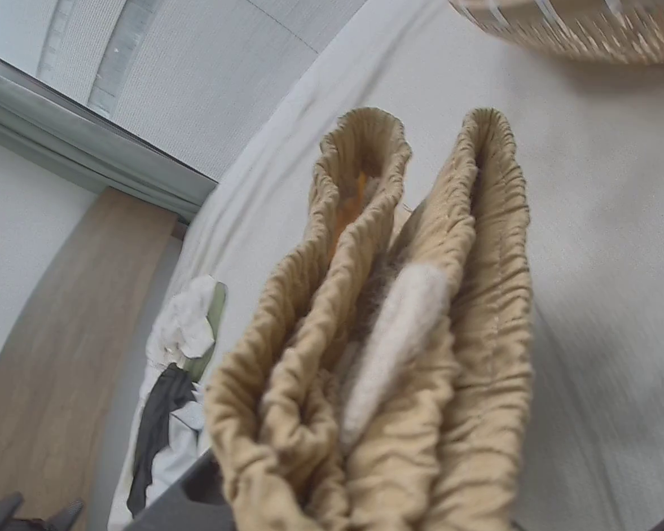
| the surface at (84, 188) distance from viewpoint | 45 inches |
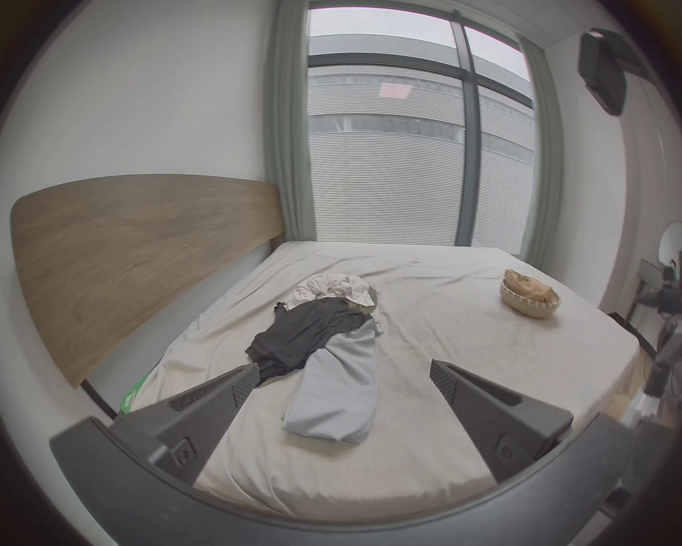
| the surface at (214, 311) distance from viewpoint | 23 inches |
